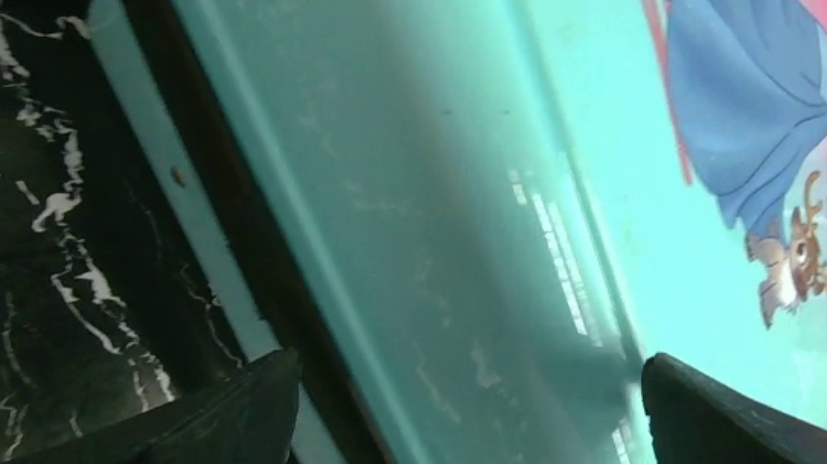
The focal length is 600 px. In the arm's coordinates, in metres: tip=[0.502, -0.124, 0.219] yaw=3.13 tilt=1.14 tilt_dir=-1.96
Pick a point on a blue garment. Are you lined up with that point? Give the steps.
Blue garment: pixel (759, 81)
Going straight down, the gripper lands at: (468, 362)
Offset right in the picture ≈ 0.102 m
Offset up in the picture ≈ 0.097 m
Picture right, in the arm's axes = (cos(yaw), sin(yaw)) = (cos(3.13), sin(3.13)) = (-1.000, 0.012)
Picture up, in the arm's axes = (-sin(yaw), cos(yaw)) = (-0.012, -1.000)
Move = offset right × picture right + offset up × picture up = 0.102 × (-1.000, 0.012) + 0.097 × (-0.012, -1.000) = (-0.103, -0.096) m
Target = tip + move = (0.502, -0.124) + (-0.103, -0.096) = (0.399, -0.220) m
Length of the move = √((-0.103)² + (-0.096)²) = 0.141 m
Lined up (within 0.02 m)? 0.141 ≥ 0.02, so no
